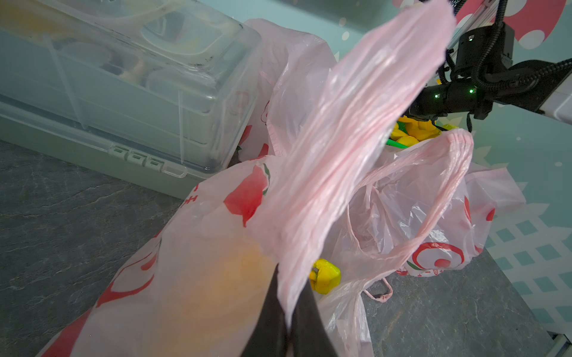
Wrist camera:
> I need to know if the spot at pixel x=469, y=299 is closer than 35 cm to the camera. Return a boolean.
false
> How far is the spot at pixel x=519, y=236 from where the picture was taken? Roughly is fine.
~55 cm
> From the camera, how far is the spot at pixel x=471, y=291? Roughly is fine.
~45 cm
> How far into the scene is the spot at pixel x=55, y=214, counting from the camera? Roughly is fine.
~27 cm
